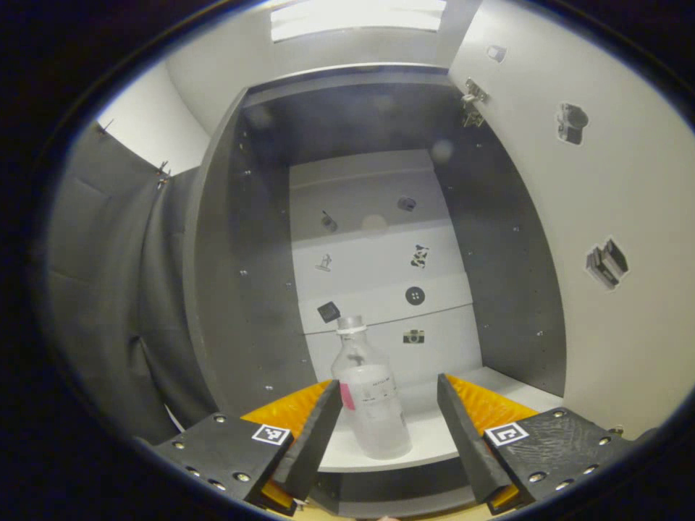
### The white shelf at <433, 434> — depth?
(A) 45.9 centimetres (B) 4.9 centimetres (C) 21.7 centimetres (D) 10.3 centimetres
(C)

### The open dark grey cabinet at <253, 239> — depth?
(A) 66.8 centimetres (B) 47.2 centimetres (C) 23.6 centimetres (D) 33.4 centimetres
(D)

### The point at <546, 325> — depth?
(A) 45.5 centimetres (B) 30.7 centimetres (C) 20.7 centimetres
(C)

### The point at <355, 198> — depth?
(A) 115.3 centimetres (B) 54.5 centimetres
(B)

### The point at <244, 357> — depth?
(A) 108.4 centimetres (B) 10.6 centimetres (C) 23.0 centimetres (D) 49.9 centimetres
(C)

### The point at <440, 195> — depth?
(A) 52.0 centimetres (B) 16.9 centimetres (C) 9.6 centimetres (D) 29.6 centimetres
(A)

